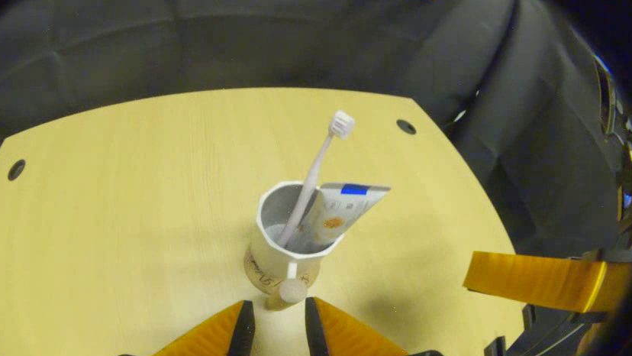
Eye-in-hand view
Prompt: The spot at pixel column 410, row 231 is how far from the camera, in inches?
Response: 12.8 inches

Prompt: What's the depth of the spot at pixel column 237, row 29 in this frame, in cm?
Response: 42.5 centimeters

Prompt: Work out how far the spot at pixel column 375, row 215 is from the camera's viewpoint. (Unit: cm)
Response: 32.5 centimeters

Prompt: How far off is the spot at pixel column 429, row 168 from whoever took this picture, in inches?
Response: 17.1 inches

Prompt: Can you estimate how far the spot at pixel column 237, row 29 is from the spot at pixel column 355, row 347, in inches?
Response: 23.8 inches

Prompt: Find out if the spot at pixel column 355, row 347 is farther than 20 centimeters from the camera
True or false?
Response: False

